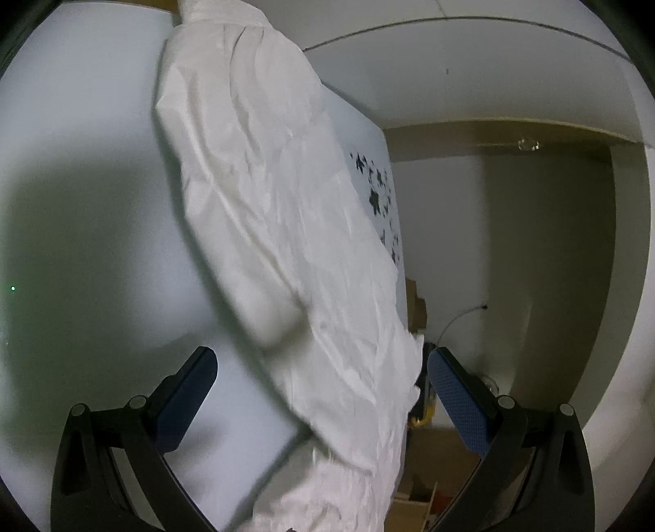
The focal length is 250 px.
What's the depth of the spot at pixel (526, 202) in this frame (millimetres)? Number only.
1268
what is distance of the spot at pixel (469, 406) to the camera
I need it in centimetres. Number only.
6.7
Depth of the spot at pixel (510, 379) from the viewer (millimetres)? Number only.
1666
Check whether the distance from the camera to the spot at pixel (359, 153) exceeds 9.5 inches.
yes
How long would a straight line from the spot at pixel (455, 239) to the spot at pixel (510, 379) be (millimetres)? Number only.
1402
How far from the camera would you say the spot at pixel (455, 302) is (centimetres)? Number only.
172.7
